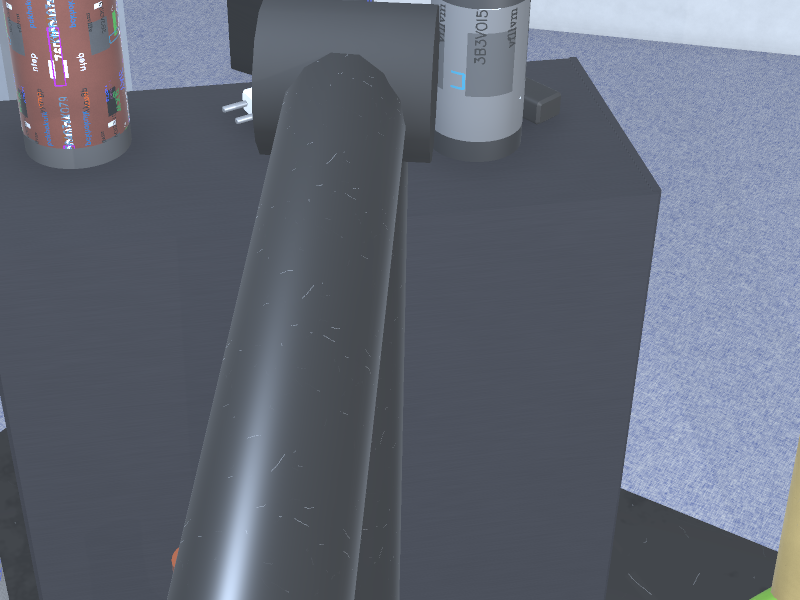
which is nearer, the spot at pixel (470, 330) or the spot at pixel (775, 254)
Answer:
the spot at pixel (470, 330)
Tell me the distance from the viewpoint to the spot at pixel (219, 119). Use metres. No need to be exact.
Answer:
0.99 m
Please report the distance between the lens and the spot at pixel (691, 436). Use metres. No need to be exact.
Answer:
2.79 m
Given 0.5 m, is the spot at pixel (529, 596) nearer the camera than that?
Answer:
nope
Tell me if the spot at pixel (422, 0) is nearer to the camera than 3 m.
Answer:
nope
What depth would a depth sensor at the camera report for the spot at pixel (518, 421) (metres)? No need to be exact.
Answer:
1.01 m
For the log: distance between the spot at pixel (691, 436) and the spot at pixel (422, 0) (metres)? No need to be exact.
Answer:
1.95 m
